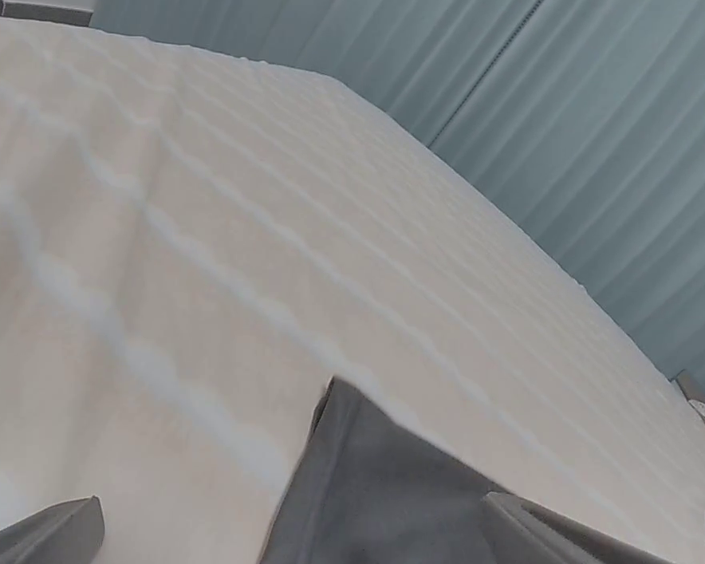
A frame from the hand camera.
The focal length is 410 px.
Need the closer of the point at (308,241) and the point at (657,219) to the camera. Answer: That's the point at (308,241).
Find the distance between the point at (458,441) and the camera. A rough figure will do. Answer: Approximately 24 centimetres.
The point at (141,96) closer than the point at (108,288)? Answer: Nope
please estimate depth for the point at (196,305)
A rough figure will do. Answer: 19 centimetres from the camera.
